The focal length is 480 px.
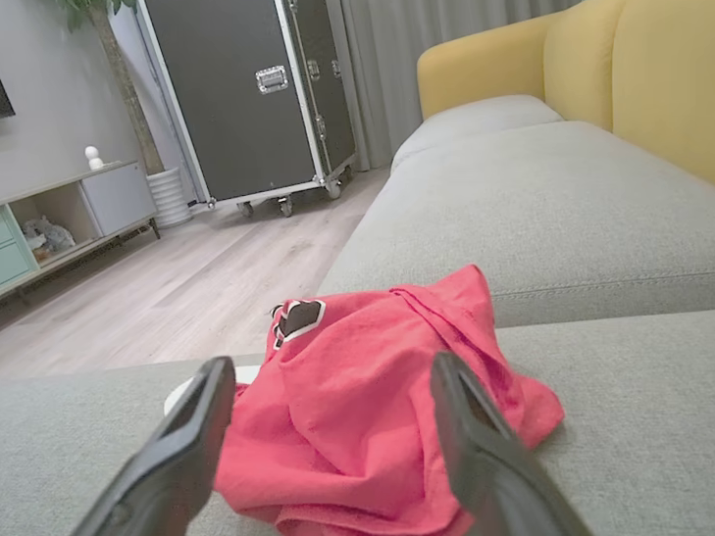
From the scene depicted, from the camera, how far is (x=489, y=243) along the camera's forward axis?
61.7cm

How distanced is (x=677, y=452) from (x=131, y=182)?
3059mm

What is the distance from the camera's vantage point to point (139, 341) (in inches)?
59.96

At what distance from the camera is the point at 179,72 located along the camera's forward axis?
2580mm

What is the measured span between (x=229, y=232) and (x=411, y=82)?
1640mm

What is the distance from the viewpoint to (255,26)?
2.443 meters

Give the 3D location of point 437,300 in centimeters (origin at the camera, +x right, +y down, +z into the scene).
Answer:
(4.5, 1.9, 27.9)

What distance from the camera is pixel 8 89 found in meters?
2.539

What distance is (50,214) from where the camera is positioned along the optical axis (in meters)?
2.582

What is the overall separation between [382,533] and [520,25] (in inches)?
109.22

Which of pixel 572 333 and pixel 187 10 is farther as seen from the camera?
pixel 187 10

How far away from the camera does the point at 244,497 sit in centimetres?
20.3

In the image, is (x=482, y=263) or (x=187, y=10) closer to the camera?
(x=482, y=263)

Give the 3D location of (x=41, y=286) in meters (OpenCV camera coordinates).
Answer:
(-1.755, 0.097, 2.577)

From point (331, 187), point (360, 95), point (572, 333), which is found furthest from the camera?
point (360, 95)

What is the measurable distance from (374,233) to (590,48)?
1.129 meters

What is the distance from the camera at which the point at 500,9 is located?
10.534 feet

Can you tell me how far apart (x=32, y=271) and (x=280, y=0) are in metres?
1.700

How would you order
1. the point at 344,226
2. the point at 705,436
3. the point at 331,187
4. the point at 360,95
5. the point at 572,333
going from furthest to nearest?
the point at 360,95
the point at 331,187
the point at 344,226
the point at 572,333
the point at 705,436

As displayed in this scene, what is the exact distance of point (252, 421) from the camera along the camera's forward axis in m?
0.237

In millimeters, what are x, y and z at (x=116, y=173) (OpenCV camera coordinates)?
(-1362, -530, 2727)

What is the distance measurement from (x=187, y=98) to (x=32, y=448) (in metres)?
2.582

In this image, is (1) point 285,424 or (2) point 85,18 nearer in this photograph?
(1) point 285,424
